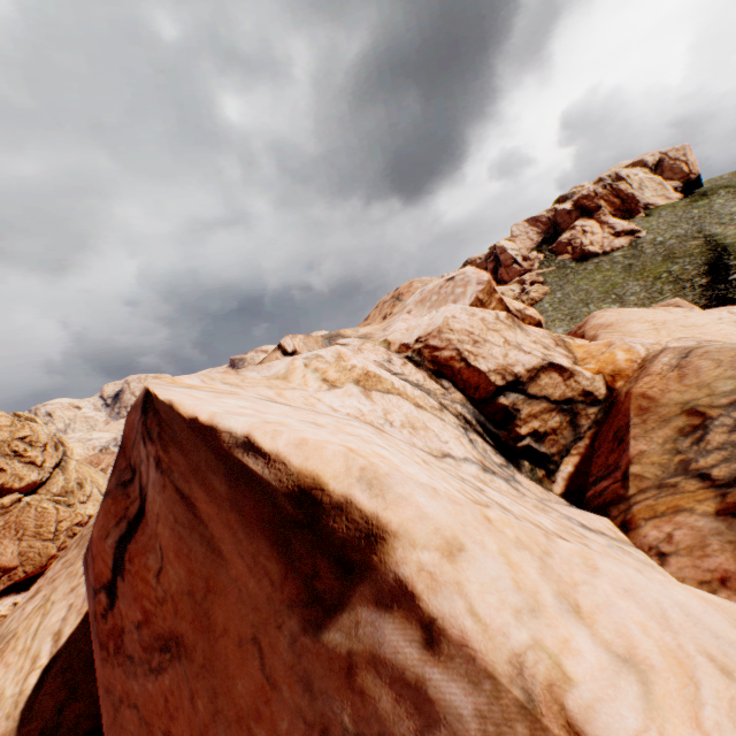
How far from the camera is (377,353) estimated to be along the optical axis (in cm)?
1599

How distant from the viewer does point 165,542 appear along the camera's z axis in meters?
4.40

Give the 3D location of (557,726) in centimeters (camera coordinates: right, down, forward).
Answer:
(116, 219, 225)

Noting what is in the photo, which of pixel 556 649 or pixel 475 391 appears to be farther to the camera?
pixel 475 391

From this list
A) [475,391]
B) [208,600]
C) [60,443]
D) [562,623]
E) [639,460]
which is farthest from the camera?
[60,443]

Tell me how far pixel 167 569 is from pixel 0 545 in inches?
2324

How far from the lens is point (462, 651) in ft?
8.17

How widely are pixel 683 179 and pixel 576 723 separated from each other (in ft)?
352

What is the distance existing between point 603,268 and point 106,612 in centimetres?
8167

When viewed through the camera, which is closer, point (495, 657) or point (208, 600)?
point (495, 657)

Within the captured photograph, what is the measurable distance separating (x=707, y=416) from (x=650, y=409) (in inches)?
63.9

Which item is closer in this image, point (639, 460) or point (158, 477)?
point (158, 477)

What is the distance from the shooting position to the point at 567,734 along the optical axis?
2.23m

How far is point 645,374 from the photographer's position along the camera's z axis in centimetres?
1404

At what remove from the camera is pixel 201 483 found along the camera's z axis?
3.90 meters

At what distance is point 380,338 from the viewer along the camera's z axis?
69.2ft

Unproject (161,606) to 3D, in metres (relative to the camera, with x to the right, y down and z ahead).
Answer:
(-2.52, 2.91, 4.48)

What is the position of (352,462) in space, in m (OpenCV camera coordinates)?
(-0.14, 0.85, 3.31)

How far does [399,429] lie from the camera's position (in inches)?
374

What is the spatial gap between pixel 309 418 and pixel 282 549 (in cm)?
240

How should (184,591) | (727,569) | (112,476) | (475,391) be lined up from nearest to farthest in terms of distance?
(184,591)
(112,476)
(727,569)
(475,391)

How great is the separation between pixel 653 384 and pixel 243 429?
48.6 ft

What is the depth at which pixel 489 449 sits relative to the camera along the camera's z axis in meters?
14.0
